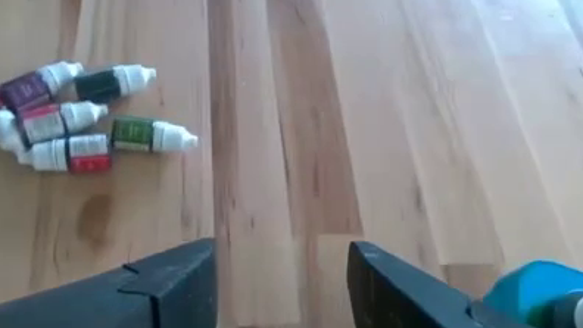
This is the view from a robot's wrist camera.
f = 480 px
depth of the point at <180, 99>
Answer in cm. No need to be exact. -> 31 cm
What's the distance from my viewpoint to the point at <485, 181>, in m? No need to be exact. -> 0.33 m
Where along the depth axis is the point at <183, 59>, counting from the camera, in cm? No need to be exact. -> 32 cm
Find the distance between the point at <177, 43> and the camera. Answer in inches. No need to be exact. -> 13 in
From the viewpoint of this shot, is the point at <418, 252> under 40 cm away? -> Yes
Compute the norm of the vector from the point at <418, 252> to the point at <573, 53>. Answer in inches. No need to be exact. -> 10 in
